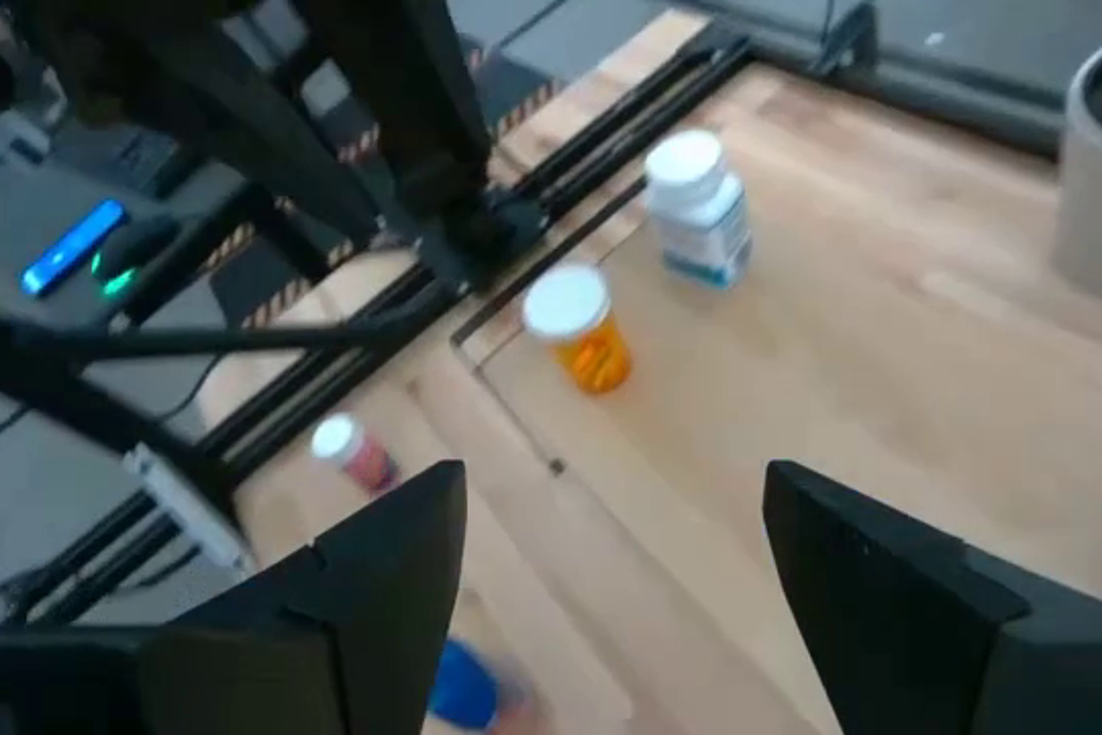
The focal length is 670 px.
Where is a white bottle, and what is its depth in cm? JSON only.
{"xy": [694, 186], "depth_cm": 33.9}
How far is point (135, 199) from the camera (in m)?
0.940
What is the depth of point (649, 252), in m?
0.428
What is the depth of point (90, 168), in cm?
105.1
